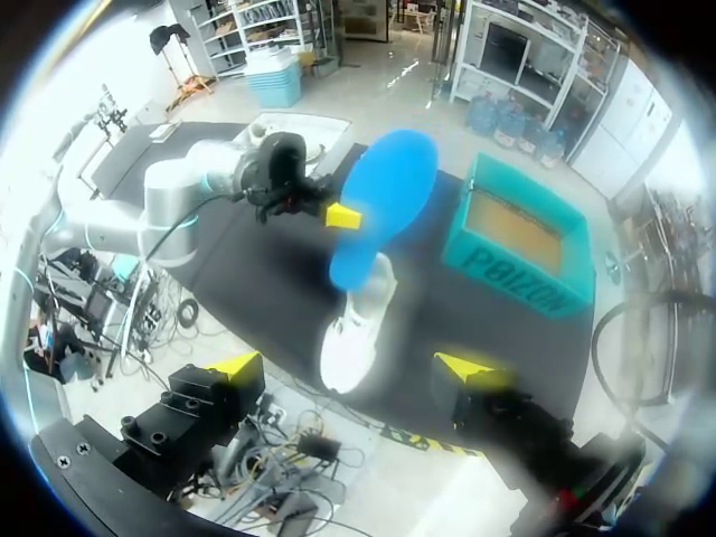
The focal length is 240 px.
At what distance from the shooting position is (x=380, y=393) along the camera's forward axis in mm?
455

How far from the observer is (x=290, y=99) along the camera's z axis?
2046 millimetres

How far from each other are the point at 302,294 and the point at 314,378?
19.6 cm

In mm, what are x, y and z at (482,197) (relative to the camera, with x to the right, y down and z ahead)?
(402, -225, 615)

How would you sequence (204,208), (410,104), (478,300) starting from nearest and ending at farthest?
1. (478,300)
2. (204,208)
3. (410,104)

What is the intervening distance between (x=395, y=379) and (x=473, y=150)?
84.59 inches

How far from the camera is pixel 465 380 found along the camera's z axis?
0.216 ft

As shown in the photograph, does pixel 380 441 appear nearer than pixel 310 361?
No

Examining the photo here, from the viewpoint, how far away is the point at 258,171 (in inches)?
10.56

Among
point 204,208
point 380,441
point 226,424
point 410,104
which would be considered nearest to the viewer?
point 226,424

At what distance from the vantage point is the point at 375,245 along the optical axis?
29.0 centimetres

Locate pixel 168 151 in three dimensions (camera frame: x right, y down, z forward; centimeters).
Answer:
(-100.2, -65.7, 88.1)

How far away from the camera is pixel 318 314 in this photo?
1.723 ft

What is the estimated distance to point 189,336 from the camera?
1.273 metres

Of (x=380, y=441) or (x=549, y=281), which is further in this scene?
(x=380, y=441)

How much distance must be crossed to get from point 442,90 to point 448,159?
151.5cm

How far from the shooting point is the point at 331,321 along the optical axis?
51.8 centimetres

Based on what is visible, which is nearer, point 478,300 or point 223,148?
point 223,148

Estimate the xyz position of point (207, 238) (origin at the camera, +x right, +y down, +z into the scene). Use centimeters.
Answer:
(-43.9, -9.9, 62.6)

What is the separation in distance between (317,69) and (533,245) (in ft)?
10.863

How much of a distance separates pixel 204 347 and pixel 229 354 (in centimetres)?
21.2

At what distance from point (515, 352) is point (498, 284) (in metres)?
0.181

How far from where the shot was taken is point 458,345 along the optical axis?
47.9 centimetres
